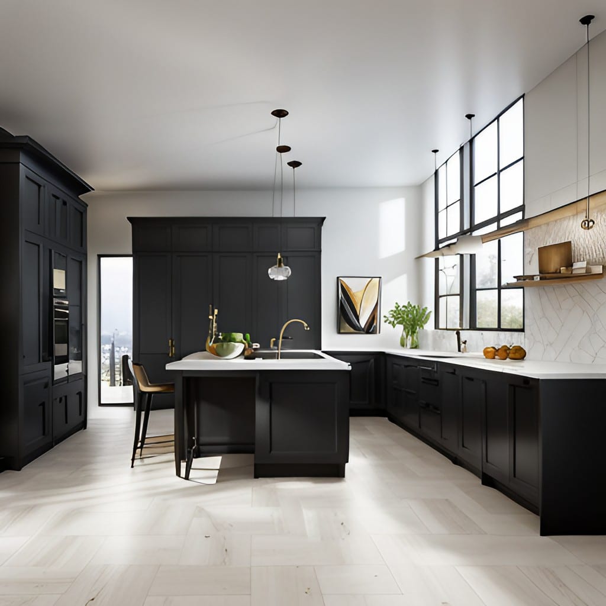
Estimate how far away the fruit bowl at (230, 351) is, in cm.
419.9
